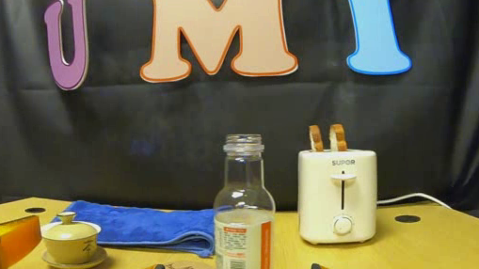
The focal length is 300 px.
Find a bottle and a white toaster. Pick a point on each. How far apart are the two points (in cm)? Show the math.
Bottle: pixel (245, 207), depth ~ 28.2 cm
White toaster: pixel (337, 174), depth ~ 44.7 cm
Difference in the image plane ~ 14.4 cm
Depth difference = 44.7 - 28.2 = 16.5 cm
Total distance = sqrt(difference in the image plane**2 + depth difference**2) = sqrt(14.4**2 + 16.5**2) = 21.9 cm
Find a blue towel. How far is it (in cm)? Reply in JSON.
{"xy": [173, 230], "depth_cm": 47.7}
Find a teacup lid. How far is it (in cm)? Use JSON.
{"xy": [65, 230], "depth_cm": 33.2}
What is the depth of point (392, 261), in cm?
36.6
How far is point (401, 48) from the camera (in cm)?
63.9
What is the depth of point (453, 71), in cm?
62.3
